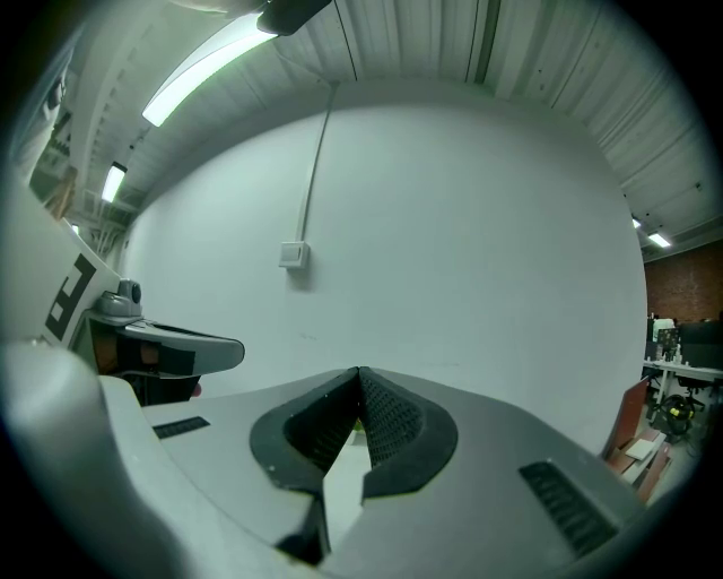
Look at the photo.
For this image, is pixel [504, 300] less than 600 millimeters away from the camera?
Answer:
yep
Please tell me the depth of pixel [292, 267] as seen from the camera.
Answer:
That's 526 millimeters.
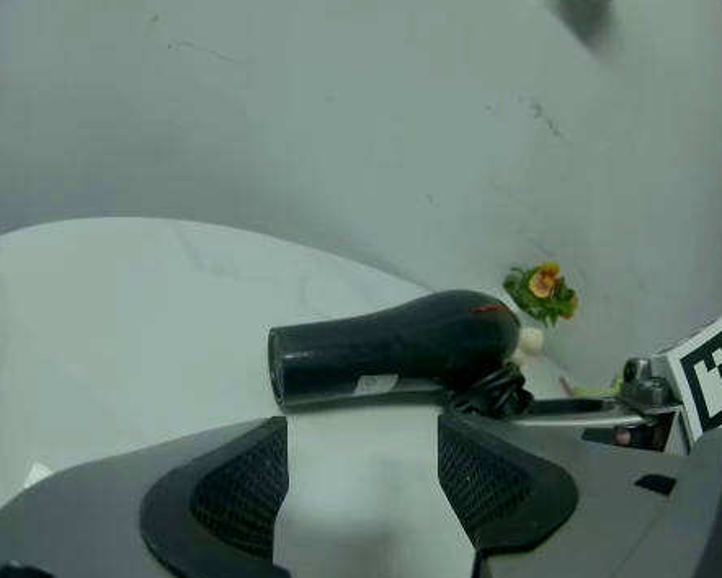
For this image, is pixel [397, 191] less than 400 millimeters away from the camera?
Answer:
yep
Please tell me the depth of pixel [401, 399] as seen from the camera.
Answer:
That's 200 millimeters.
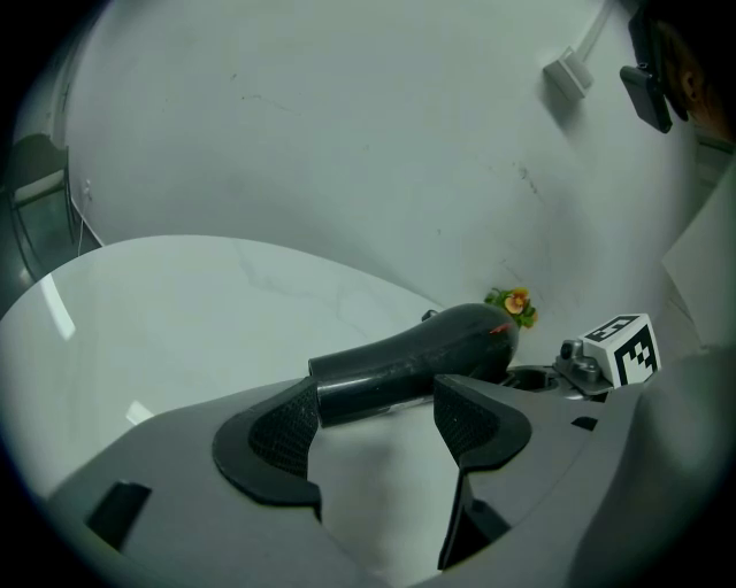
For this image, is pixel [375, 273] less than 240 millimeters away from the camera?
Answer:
nope
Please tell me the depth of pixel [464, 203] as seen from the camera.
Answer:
That's 253 millimeters.
